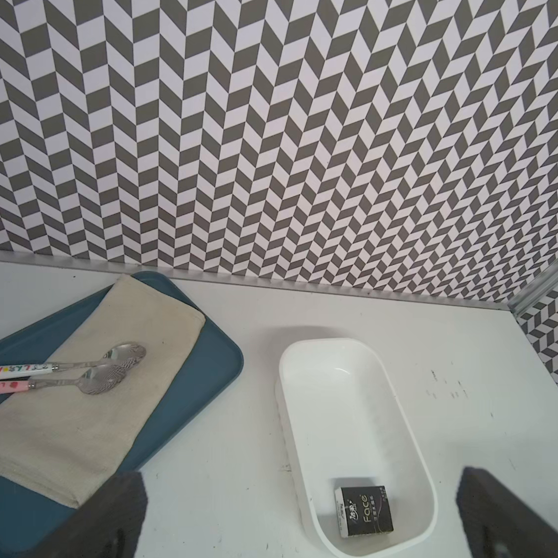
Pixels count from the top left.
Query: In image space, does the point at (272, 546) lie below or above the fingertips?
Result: below
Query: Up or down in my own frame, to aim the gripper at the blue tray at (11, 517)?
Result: down
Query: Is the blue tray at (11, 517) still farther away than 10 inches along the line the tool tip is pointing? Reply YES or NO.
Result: NO
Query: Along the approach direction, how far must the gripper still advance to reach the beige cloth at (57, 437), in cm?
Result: 19.0
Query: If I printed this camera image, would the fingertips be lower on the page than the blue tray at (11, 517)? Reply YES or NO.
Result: NO
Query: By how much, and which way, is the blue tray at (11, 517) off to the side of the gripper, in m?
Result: 0.257 to the left
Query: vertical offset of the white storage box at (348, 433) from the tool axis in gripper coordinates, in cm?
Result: 31.2 down
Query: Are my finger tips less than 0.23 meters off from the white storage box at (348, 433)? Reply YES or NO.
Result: NO
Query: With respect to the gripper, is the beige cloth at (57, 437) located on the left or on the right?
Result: left
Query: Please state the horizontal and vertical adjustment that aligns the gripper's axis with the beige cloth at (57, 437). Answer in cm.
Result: 23.8 to the left and 22.2 down
